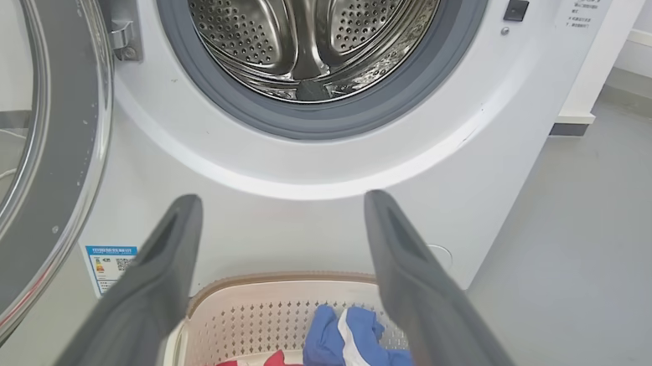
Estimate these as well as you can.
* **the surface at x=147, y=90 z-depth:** 0.45m
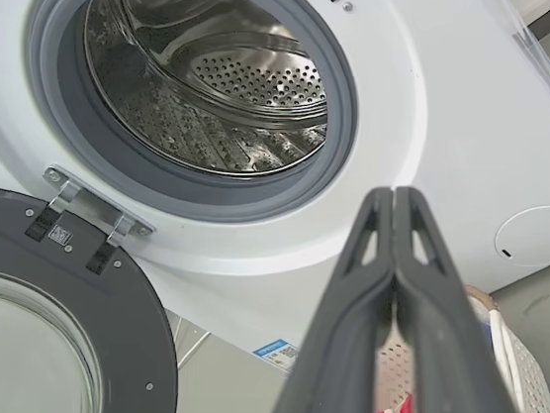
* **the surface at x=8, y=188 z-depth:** 0.66m
